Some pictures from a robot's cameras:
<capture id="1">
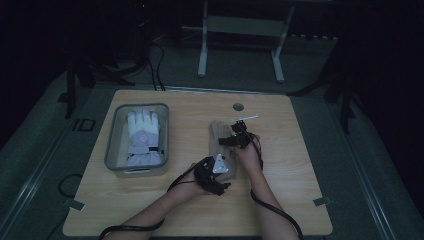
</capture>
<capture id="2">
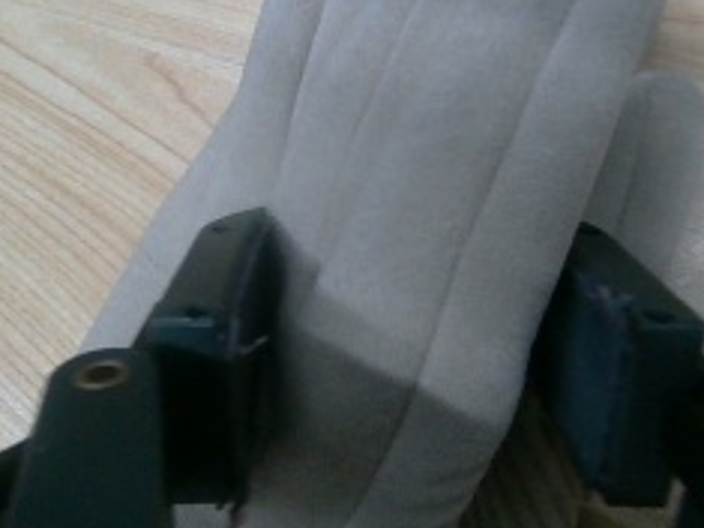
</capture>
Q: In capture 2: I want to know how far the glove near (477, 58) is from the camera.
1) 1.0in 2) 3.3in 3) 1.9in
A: 2
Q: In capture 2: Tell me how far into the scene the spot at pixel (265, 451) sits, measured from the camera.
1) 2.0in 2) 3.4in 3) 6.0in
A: 2
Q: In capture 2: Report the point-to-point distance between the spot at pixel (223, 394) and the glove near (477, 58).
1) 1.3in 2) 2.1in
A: 2
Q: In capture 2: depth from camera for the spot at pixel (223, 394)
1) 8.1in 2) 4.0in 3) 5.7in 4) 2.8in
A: 4
